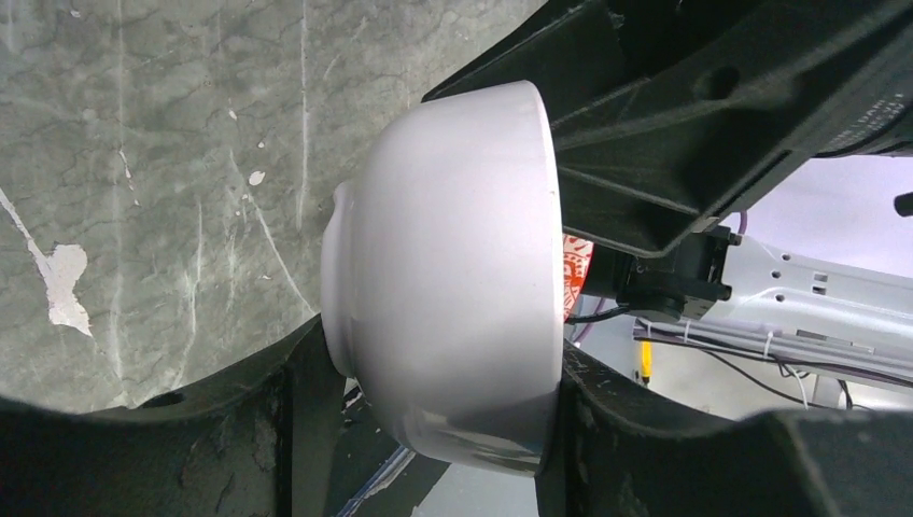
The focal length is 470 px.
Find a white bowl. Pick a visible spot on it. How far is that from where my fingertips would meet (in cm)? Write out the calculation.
Where the fingertips would meet: pixel (436, 316), depth ~ 14.9 cm
White bowl: pixel (441, 269), depth ~ 8.9 cm
Forward = object depth - fingertip depth = 8.9 - 14.9 = -6.0 cm
Right of the fingertips ~ 0.4 cm
Down from the fingertips ~ -1.6 cm
Total distance = sqrt(forward**2 + right**2 + down**2) = sqrt((-6.0)**2 + 0.4**2 + (-1.6)**2) = 6.2 cm
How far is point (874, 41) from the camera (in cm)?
9.7
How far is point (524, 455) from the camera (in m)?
0.10
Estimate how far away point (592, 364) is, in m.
0.10
